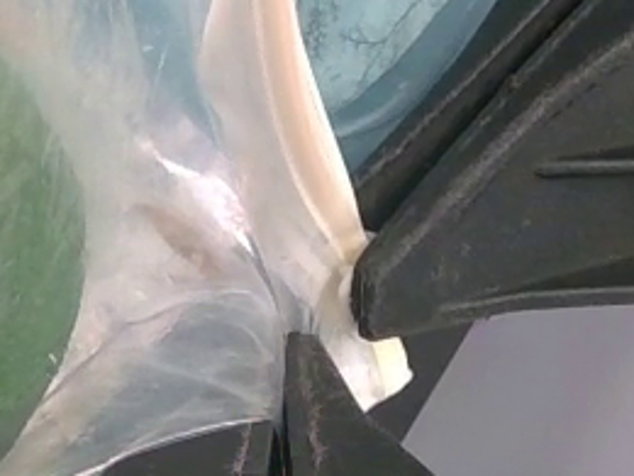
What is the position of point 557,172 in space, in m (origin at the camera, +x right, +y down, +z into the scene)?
(0.037, -0.010, 0.150)

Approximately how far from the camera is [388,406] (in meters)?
0.373

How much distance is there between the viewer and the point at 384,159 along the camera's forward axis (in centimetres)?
15.0

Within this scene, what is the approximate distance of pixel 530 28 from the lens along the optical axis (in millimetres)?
153

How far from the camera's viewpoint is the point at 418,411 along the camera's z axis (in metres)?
0.391

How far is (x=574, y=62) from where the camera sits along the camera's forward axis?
0.470 ft

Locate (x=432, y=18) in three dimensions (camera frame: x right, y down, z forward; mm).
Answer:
(45, -87, 379)

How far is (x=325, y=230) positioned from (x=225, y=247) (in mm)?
16

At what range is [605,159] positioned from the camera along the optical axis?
153 mm

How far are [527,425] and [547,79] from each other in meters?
0.364

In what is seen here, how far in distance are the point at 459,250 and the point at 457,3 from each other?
0.265m

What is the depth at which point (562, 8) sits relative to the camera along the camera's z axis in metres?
0.154

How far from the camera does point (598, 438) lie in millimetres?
560

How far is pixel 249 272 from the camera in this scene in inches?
5.74

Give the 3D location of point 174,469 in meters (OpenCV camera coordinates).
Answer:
(-0.013, 0.022, 0.089)

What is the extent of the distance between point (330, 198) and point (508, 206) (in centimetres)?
2.8
